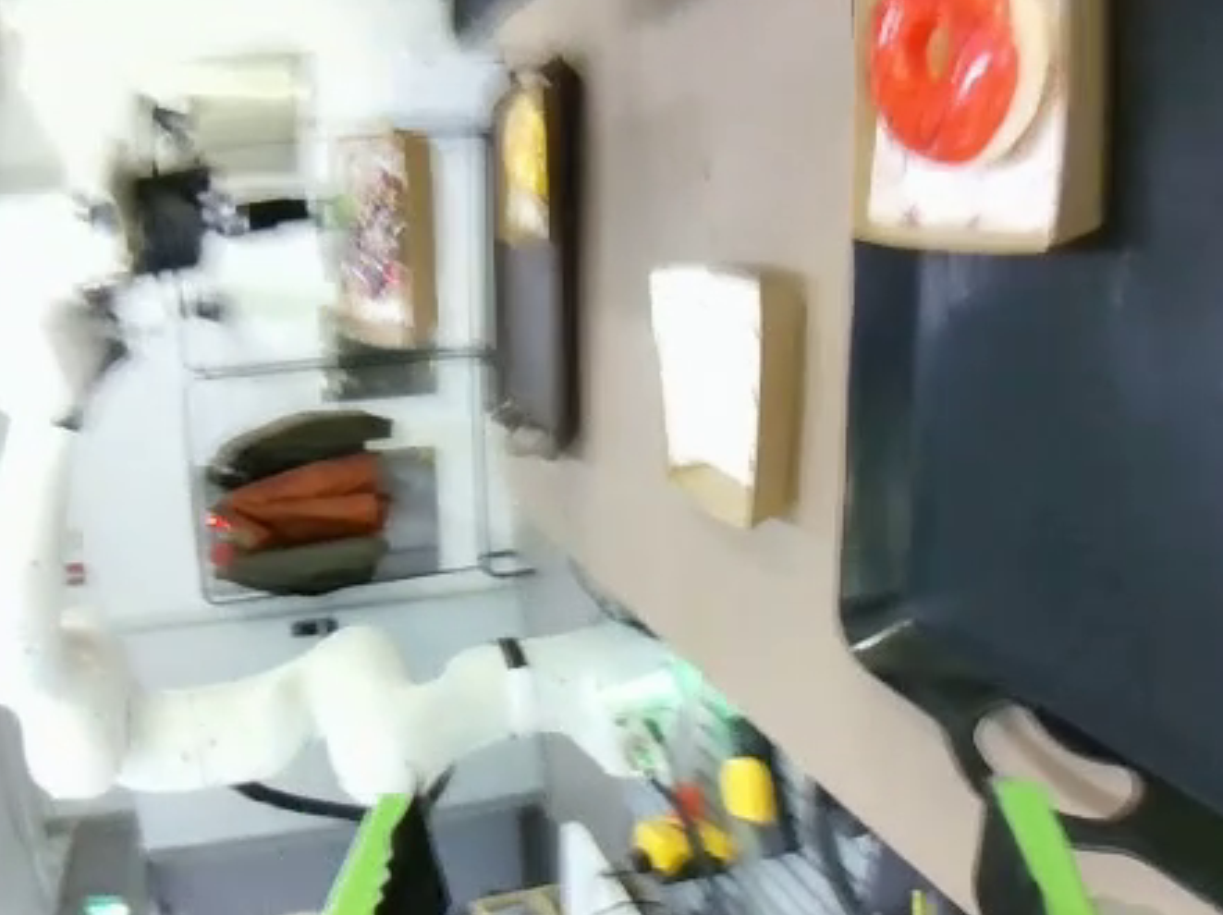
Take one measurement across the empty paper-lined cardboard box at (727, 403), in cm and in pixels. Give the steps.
Real span ≈ 15.6 cm
Endpoints: (727, 267), (727, 525)
Apparent span = 525 - 267 = 258 px
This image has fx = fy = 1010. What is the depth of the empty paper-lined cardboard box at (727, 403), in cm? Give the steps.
Depth = focal length × real span / apparent span = 1010 × 15.6 / 258 = 61.1 cm
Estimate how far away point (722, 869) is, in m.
1.057
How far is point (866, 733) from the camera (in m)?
0.529
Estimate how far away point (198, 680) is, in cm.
401.3
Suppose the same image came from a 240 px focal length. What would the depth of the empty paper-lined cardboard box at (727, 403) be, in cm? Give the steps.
Depth = focal length × real span / apparent span = 240 × 15.6 / 258 = 14.5 cm
